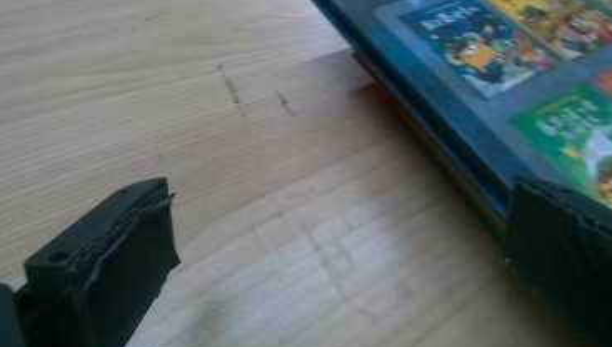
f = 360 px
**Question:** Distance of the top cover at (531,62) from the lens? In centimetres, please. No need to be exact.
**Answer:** 14 cm

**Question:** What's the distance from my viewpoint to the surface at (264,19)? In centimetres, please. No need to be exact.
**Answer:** 21 cm

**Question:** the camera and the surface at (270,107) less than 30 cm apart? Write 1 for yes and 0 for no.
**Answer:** 1

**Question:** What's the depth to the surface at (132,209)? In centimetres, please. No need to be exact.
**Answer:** 7 cm

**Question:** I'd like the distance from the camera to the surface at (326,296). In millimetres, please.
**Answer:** 131 mm

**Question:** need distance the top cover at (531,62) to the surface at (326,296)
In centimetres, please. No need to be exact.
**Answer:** 12 cm

